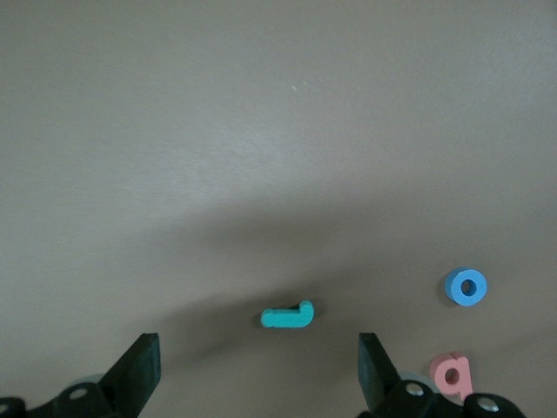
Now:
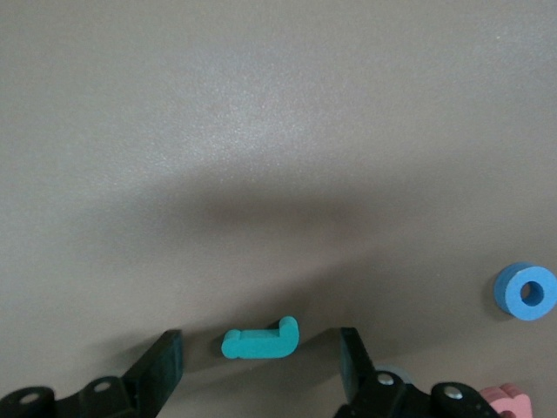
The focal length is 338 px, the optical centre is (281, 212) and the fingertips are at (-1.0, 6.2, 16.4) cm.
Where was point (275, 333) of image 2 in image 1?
[297, 310]
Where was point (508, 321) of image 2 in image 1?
[454, 307]
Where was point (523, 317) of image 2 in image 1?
[464, 304]
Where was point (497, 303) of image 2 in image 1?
[446, 295]
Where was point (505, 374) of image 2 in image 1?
[453, 344]
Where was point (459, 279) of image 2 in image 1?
[420, 278]
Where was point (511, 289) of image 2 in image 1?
[454, 285]
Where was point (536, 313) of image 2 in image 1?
[472, 301]
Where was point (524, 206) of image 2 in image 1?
[463, 229]
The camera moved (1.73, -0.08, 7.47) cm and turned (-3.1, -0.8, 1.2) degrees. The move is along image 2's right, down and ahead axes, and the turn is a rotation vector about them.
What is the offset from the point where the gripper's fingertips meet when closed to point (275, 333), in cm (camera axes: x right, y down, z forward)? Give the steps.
Match in image 1: (297, 310)
Lens distortion: small
Corrected for the turn = (297, 310) rotated by (3.1, 0.8, -1.2) degrees = (303, 290)
Shift in y = 290 − 333 = -43 px
Pixels from centre = 290 − 212 = 78 px
Depth = (focal length × move down − pixels from centre × move ahead) ÷ shift = (338 × (-0.08) − 78 × 7.47) ÷ (-43) = (-27.04 − 582.66) ÷ (-43) = -609.7 ÷ (-43) = 14.2 cm
Right of the camera = (x − centre x) × depth ÷ focal length = (275 − 281) × 14.2 ÷ 338 = -0.3 cm
Down from the camera = (y − centre y) × depth ÷ focal length = (333 − 212) × 14.2 ÷ 338 = 5.1 cm
Offset = (right, down, depth) − fingertips = (-0.3, 5.1, 14.2) − (-1.0, 6.2, 16.4) = (0.7, -1.1, -2.2) cm
Between the fingers? maybe
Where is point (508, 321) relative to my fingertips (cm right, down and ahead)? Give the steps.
Match in image 1: (454, 307)
Lens distortion: small
Corrected for the turn = (454, 307) rotated by (3.1, 0.8, -1.2) degrees = (459, 285)
Shift in x = 459 − 508 = -49 px
Pixels from centre = 459 − 281 = 178 px
Depth = (focal length × move right − pixels from centre × move ahead) ÷ shift = (338 × 1.73 − 178 × 7.47) ÷ (-49) = (584.74 − 1329.66) ÷ (-49) = -744.92 ÷ (-49) = 15.2 cm
Right of the camera ≈ 10.4 cm
Down from the camera ≈ 5.0 cm
Offset = (right, down, depth) − fingertips = (10.4, 5.0, 15.2) − (-1.0, 6.2, 16.4) = (11.4, -1.2, -1.2) cm
Between the fingers? no
